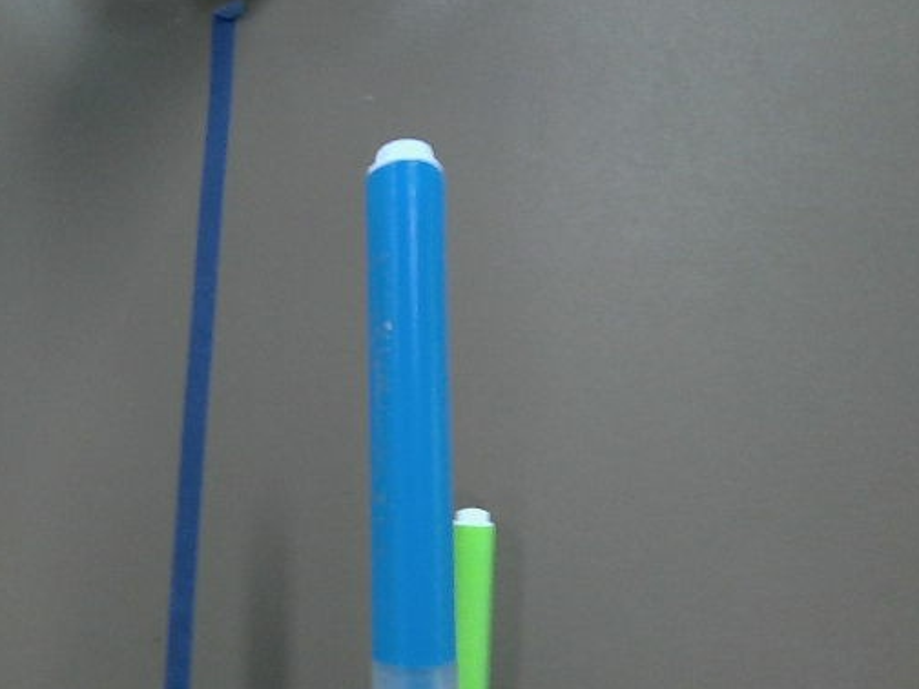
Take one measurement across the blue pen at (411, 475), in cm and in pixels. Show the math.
Actual size ≈ 1.4 cm
Endpoints: (373, 476), (449, 475)
Size in pixels = sqrt((449 - 373)^2 + (476 - 475)^2) = 76 px
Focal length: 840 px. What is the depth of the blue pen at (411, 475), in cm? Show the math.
Depth = focal length * actual size / size in pixels = 840 * 1.4 / 76 = 15.5 cm
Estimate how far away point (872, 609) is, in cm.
29.8
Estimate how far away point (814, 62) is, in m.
0.336
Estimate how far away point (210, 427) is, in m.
0.341
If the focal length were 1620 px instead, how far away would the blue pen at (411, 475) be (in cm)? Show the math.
Depth = focal length * actual size / size in pixels = 1620 * 1.4 / 76 = 29.8 cm
